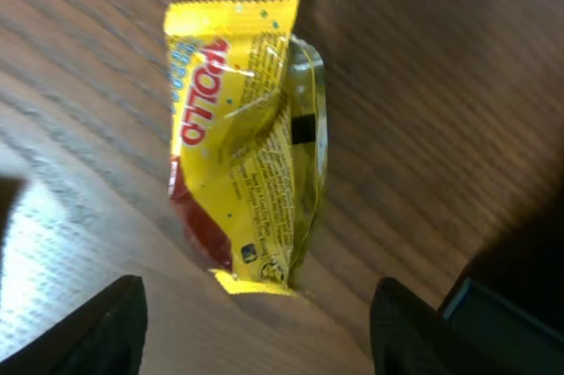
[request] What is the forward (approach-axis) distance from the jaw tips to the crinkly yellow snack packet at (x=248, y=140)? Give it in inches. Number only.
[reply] 2.0
